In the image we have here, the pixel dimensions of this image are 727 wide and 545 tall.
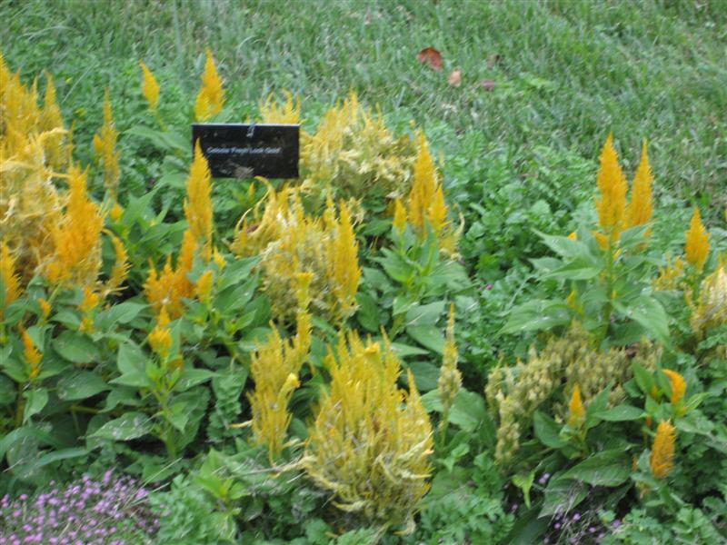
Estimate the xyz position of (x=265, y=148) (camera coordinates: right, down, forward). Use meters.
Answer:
(-0.36, -0.46, 3.78)

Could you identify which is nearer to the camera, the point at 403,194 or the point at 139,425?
the point at 139,425

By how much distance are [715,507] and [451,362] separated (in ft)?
2.82

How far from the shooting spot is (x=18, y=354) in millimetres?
3049

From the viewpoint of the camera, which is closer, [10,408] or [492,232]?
[10,408]

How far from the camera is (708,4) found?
5.80 metres

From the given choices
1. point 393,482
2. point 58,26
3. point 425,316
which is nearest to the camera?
point 393,482

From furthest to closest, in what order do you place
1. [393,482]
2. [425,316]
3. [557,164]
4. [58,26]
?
1. [58,26]
2. [557,164]
3. [425,316]
4. [393,482]

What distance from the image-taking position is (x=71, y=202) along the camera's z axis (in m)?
3.01

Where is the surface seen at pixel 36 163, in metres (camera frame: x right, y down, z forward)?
(-1.03, -0.34, 3.21)

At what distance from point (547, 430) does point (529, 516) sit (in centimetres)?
27

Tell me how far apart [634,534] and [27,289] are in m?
1.93

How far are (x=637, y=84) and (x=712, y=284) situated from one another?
7.81ft

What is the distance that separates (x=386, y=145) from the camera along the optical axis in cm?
405

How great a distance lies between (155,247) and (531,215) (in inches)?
57.3

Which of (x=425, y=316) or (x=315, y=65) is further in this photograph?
(x=315, y=65)

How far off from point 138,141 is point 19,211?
3.93ft

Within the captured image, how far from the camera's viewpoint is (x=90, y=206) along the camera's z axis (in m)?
3.03

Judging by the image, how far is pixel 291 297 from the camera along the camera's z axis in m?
3.37

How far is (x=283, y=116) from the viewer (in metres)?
4.05

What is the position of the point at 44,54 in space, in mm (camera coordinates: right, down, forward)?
(-1552, -1065, 4980)

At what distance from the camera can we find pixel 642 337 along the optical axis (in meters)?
3.16

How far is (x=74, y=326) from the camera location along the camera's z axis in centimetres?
310
